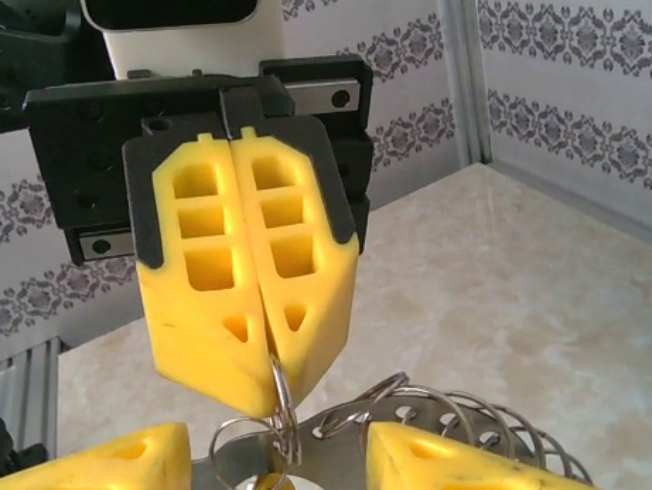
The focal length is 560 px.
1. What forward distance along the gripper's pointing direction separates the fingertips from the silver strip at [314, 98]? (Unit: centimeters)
approximately 11.2 cm
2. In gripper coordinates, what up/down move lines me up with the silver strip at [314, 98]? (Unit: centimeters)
up 3.5 cm
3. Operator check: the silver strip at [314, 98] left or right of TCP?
right
